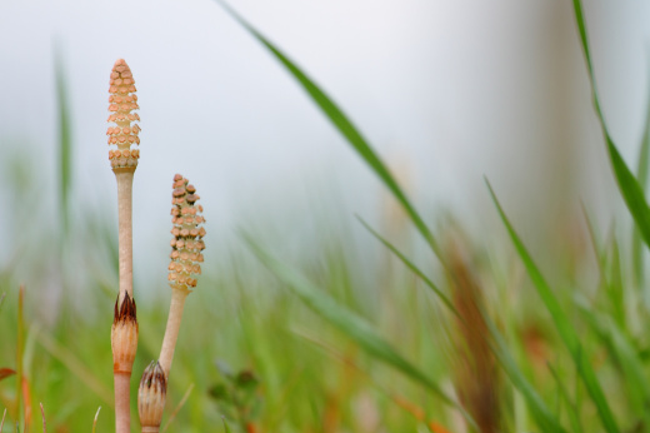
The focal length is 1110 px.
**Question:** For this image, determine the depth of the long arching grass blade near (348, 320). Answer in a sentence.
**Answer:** Seen from the camera, the long arching grass blade near (348, 320) lies at a depth of 12.0 inches.

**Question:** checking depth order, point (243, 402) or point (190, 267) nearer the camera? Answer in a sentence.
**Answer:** Checking point (243, 402) against point (190, 267), the one with less depth is point (190, 267).

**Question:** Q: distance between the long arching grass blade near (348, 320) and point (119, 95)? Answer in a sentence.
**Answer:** The distance from the long arching grass blade near (348, 320) to point (119, 95) is 4.8 inches.

